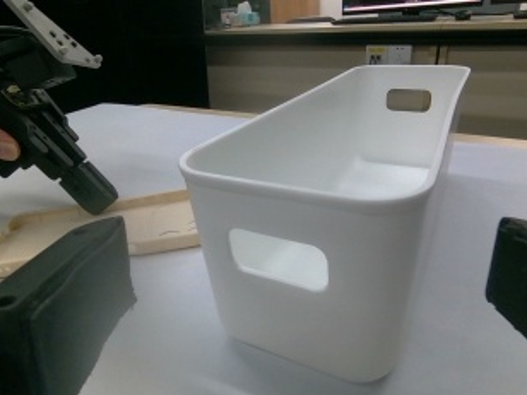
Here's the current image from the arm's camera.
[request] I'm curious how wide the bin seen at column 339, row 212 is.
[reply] Approximately 8.9 centimetres.
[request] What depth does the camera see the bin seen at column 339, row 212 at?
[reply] Approximately 11.5 centimetres.
